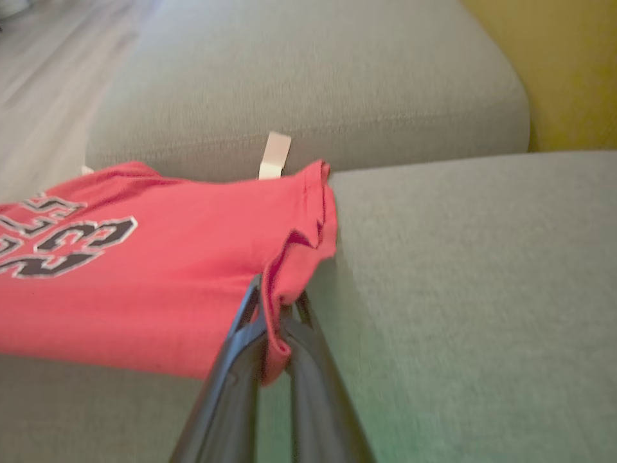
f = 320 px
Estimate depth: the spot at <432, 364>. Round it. 0.15 meters
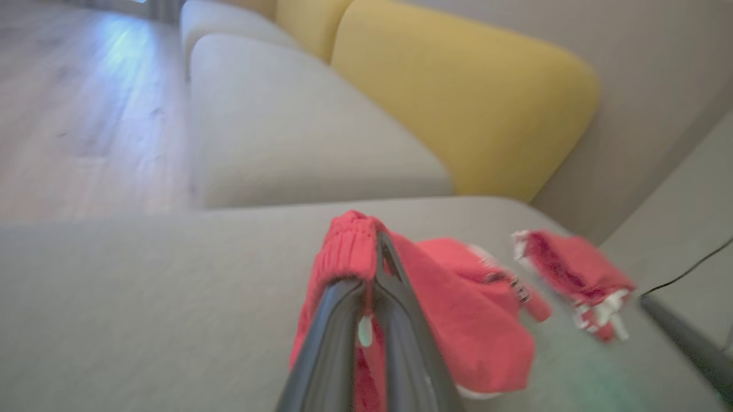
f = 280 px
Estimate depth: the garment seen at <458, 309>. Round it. 0.15 meters
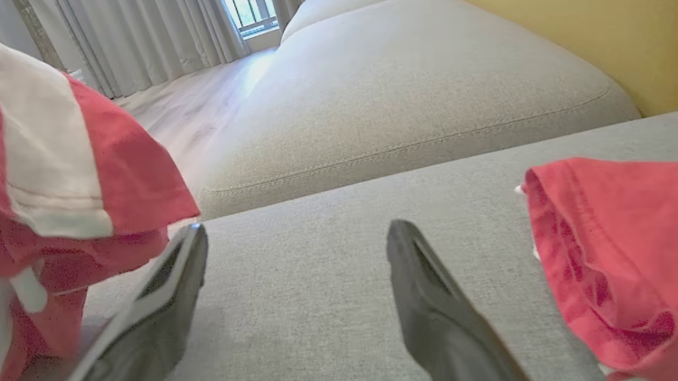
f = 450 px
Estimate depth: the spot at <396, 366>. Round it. 0.20 meters
